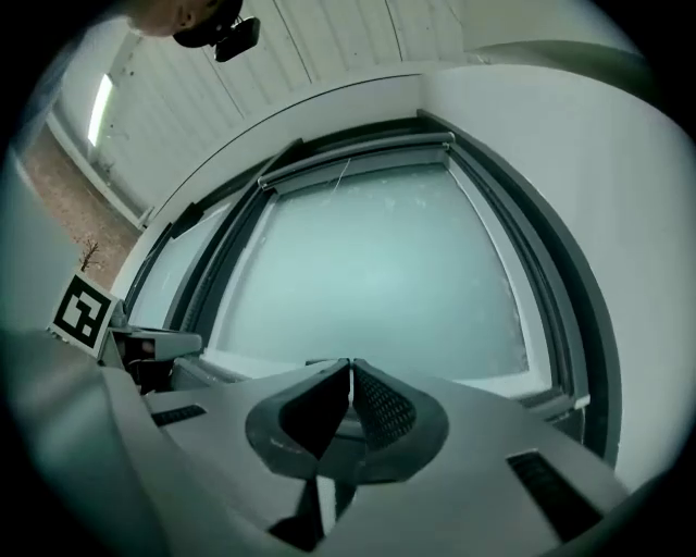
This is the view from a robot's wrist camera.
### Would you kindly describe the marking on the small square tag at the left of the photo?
It has a blocky black-and-white pattern, like a printed fiducial marker.

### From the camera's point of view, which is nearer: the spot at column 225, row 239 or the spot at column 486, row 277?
The spot at column 486, row 277

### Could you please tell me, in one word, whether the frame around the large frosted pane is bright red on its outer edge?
Black.

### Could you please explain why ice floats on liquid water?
Ice floats because water expands as it freezes, which makes ice less dense than liquid water.

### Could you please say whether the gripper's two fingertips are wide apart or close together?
The two fingertips are close together, so the gripper looks shut or nearly shut.

